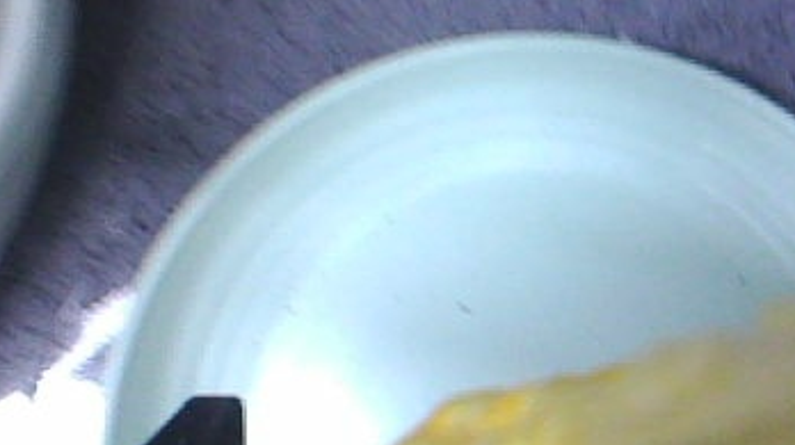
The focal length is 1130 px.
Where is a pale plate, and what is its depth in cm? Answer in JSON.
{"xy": [501, 211], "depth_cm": 28.6}
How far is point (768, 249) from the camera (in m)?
0.272
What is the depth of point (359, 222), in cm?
28.7
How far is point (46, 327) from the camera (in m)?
0.298
